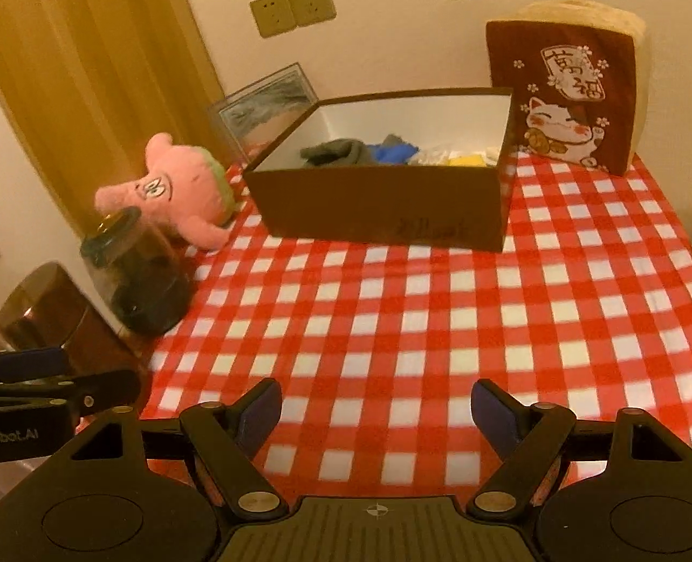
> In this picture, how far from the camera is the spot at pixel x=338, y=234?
55.0 cm.
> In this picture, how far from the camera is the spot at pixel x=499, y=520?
5.1 cm.
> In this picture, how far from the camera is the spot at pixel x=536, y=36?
44.1 cm.
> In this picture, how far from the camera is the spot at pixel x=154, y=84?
63.6 cm.
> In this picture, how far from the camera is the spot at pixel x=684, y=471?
4.9 cm.
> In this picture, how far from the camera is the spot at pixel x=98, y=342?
38.6 cm.
